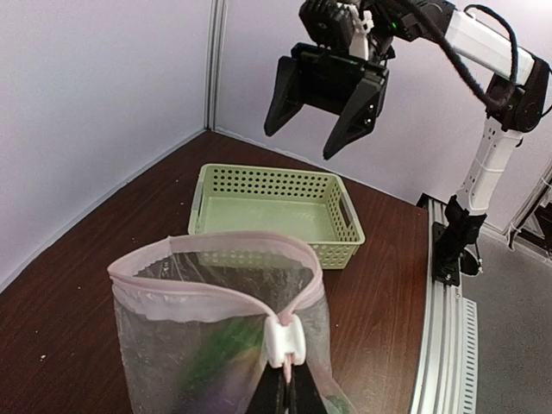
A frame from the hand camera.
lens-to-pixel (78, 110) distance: 447 mm.
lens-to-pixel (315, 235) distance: 586 mm.
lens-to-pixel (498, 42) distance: 270 mm.
